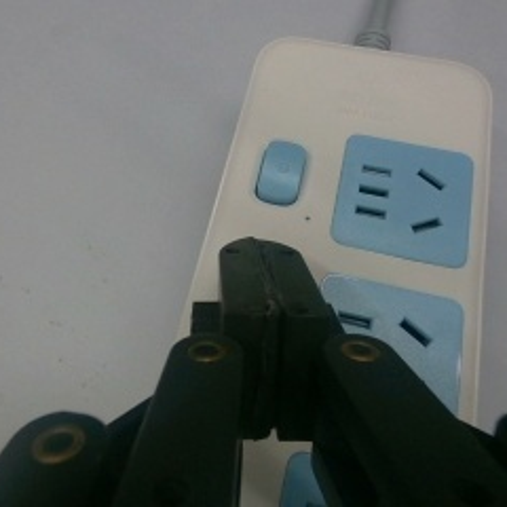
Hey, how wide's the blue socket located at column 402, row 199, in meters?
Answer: approximately 0.033 meters
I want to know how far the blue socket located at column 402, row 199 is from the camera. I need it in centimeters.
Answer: approximately 11.9 centimeters
